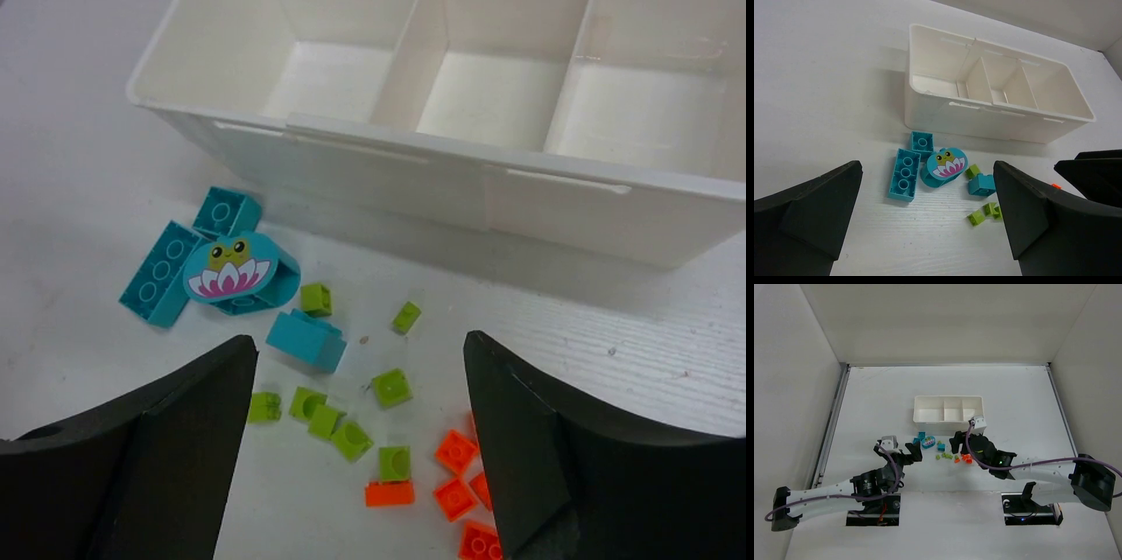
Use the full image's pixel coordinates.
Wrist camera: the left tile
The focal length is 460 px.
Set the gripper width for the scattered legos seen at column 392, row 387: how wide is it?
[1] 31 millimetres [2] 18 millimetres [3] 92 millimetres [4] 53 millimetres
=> 2
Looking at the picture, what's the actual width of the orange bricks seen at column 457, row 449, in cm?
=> 1.6 centimetres
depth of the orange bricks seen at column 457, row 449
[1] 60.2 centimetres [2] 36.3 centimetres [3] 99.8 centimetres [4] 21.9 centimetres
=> 4
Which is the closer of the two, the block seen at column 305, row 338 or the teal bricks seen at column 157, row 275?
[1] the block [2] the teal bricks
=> 1
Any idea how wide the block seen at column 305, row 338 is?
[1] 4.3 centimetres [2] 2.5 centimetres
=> 2
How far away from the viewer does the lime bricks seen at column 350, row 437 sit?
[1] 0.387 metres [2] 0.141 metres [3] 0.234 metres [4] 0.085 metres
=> 3
